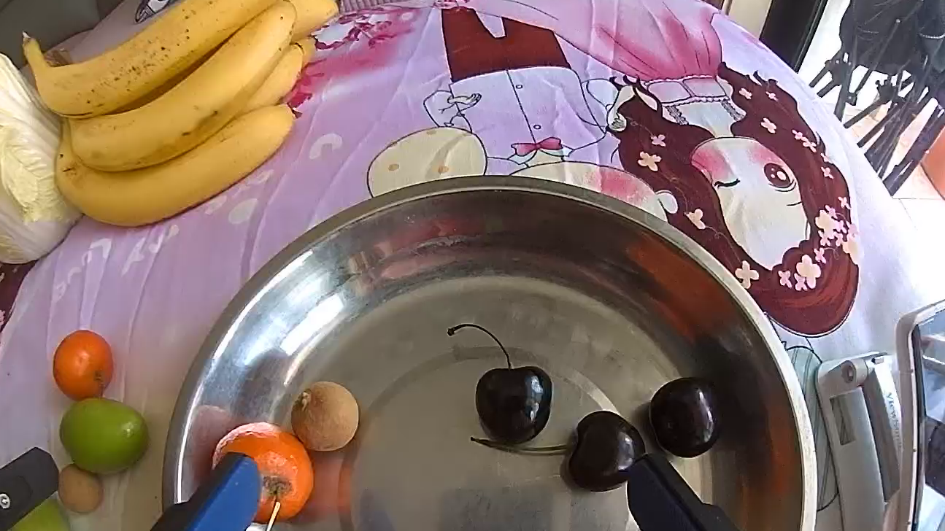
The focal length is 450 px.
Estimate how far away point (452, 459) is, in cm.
16.0
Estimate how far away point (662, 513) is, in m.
0.085
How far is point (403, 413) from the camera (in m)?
0.169
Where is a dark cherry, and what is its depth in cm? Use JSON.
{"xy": [608, 443], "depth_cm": 13.7}
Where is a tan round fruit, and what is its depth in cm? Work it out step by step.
Pixel: (324, 417)
Endpoints: (325, 381), (325, 451)
Size in pixels = 451 - 381 = 70 px
True size ~ 2.5 cm
Depth = focal length * true size / size in pixels = 450 * 2.5 / 70 = 16.1 cm
